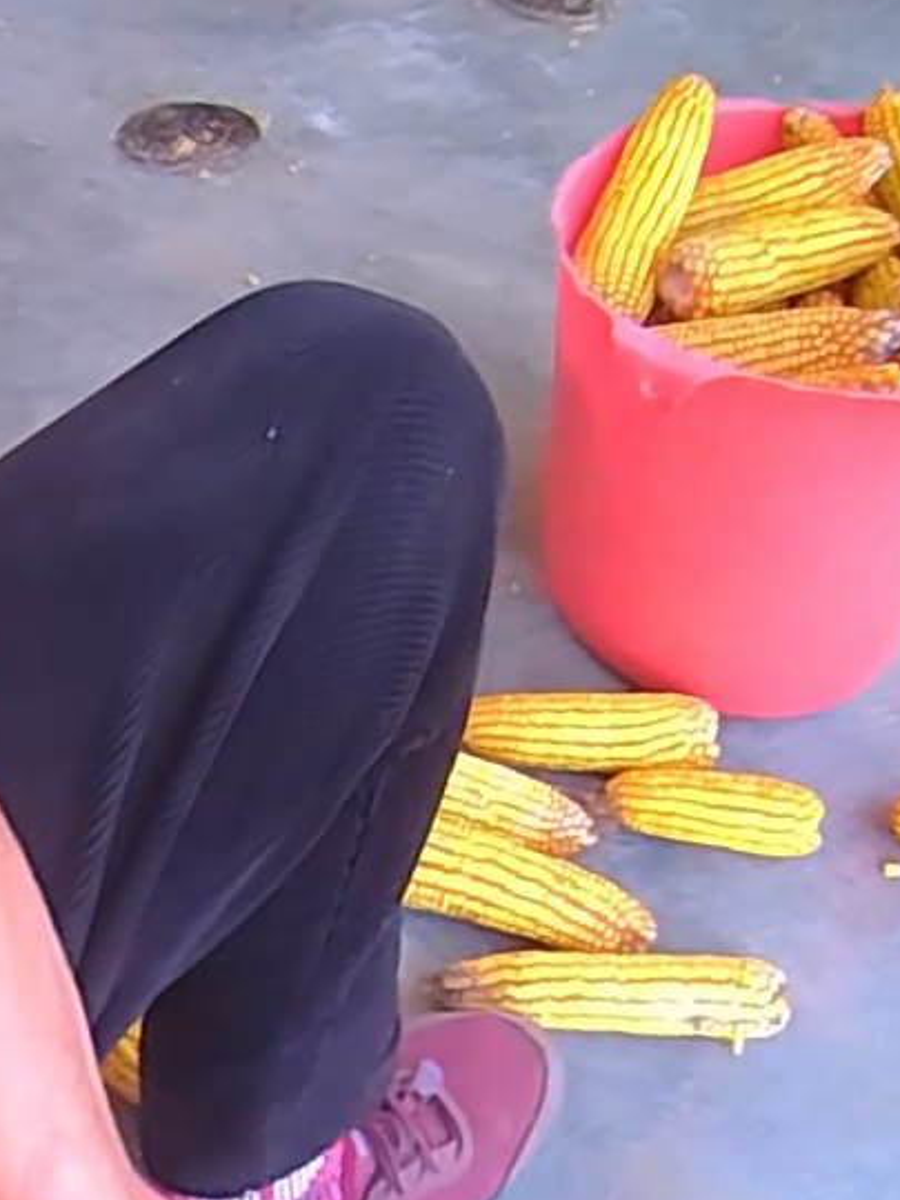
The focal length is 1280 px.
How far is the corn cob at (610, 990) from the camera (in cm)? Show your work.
Endpoints: (432, 993), (789, 1004)
Actual size: about 19.6 cm
Size in pixels = sqrt((789 - 432)^2 + (1004 - 993)^2) = 357 px
Depth = focal length * actual size / size in pixels = 1280 * 19.6 / 357 = 70.3 cm
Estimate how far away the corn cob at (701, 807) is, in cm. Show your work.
Endpoints: (604, 788), (821, 828)
Actual size: about 13.8 cm
Size in pixels = sqrt((821 - 604)^2 + (828 - 788)^2) = 221 px
Depth = focal length * actual size / size in pixels = 1280 * 13.8 / 221 = 79.9 cm
